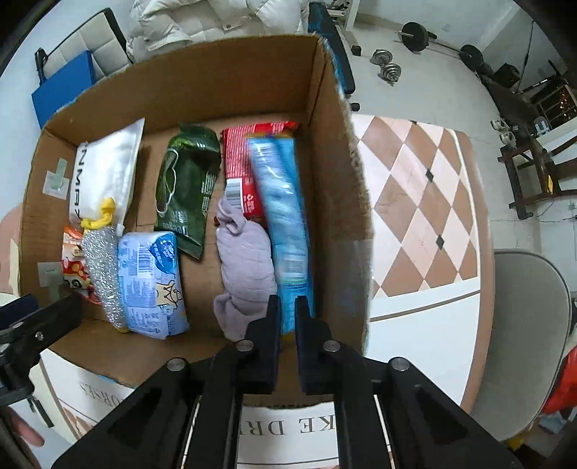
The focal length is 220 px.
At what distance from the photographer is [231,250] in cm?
16.9

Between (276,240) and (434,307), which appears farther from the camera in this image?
(434,307)

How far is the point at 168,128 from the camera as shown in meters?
0.213

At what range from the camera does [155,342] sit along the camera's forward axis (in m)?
0.170

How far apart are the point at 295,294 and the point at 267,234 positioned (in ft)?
0.175

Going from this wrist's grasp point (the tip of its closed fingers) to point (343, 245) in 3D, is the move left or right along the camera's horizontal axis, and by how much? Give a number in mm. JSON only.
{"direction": "right", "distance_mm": 35}

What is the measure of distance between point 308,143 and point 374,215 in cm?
10.3

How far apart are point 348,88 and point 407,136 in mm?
968

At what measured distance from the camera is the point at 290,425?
0.206 metres

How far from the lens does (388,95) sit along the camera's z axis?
101.6cm

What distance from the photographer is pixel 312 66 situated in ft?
0.481

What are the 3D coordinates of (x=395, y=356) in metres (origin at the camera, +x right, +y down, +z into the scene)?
(0.127, 0.130, 0.214)

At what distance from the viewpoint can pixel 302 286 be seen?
0.177 meters

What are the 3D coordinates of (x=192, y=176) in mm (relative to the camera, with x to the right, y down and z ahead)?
(-86, -63, 181)

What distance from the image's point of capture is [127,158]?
0.169 m

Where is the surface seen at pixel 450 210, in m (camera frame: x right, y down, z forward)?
(0.210, -0.044, 0.226)

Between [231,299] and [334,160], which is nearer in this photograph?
[334,160]

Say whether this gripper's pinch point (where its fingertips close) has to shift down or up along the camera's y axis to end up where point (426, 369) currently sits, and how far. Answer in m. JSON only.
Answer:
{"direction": "down", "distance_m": 0.126}

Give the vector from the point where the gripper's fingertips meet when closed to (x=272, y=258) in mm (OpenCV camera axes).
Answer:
(-13, -26, 47)

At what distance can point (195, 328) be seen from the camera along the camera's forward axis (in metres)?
0.204

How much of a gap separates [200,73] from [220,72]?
18mm

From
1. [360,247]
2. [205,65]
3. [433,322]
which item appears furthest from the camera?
[433,322]

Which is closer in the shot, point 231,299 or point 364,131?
point 231,299

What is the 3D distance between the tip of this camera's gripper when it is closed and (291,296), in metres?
0.046

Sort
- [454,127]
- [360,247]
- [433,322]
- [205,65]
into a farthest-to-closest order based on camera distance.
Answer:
[454,127], [433,322], [205,65], [360,247]

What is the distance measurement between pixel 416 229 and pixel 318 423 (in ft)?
0.864

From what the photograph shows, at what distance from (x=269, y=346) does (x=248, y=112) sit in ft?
0.753
